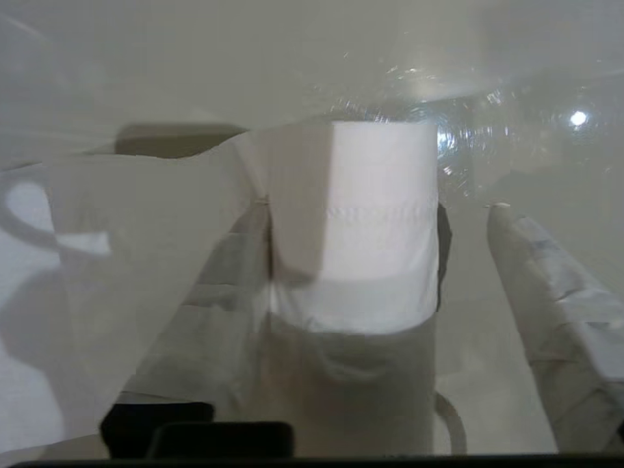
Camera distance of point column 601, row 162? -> Roughly 6.2 in.
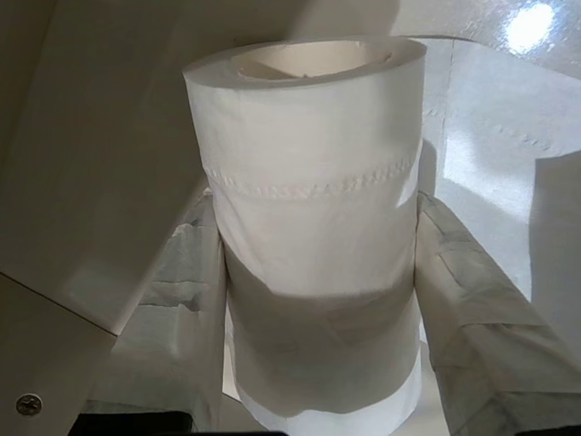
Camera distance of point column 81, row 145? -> Roughly 5.9 in.
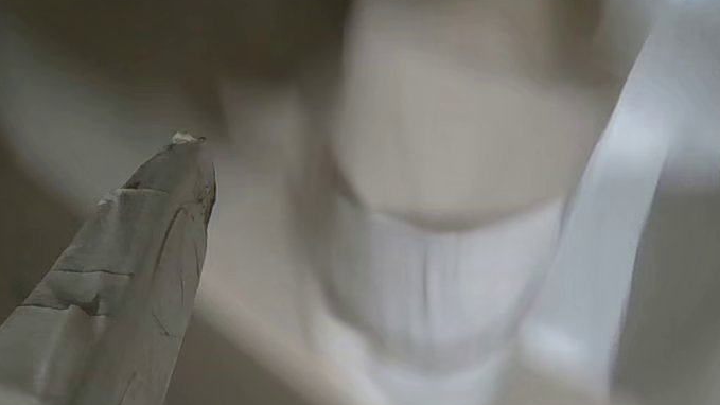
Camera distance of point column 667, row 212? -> Roughly 7.8 in.
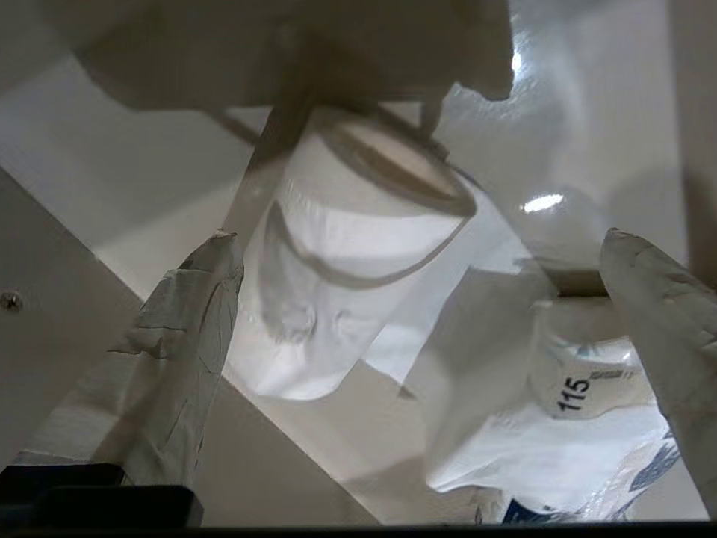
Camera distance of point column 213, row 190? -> Roughly 7.8 in.
